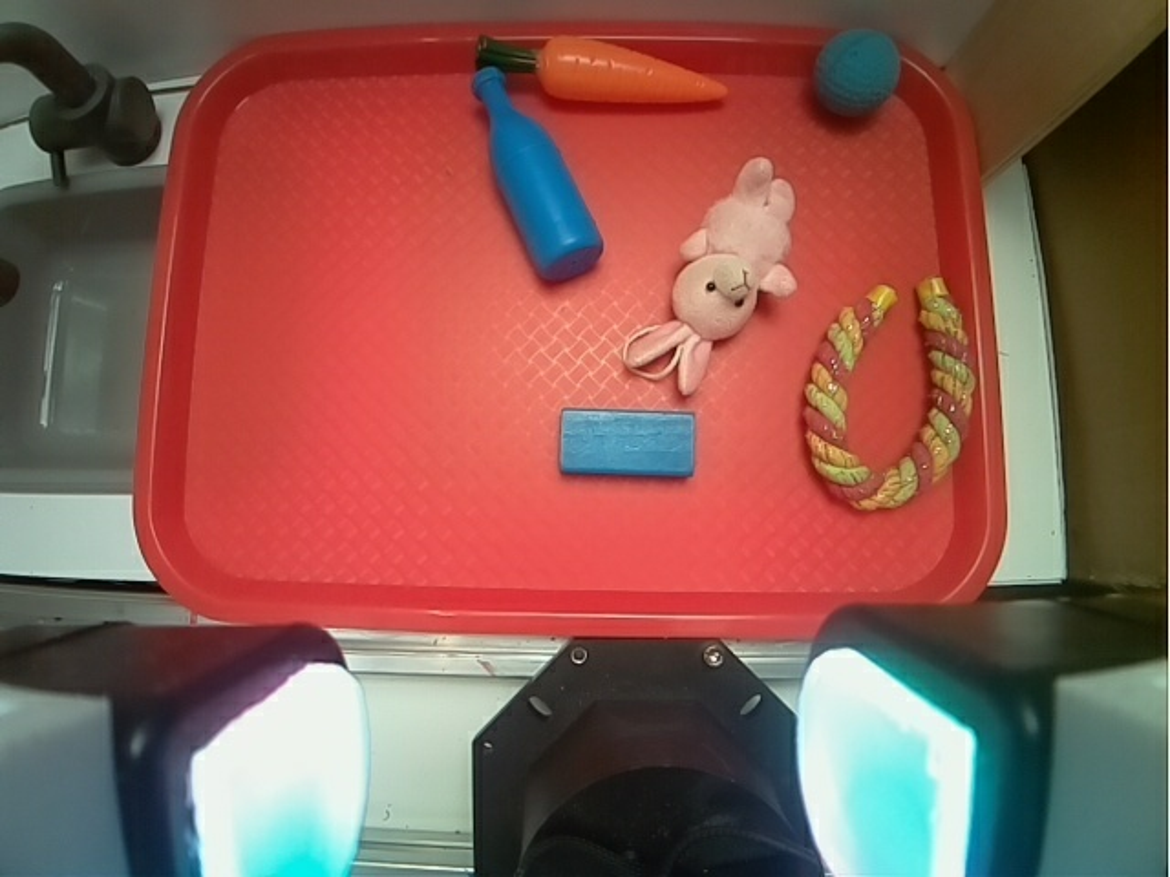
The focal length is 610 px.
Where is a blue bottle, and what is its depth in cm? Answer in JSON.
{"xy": [542, 181], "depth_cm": 27.8}
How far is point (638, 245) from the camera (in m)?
0.300
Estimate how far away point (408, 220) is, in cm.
30.8
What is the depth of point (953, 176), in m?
0.290
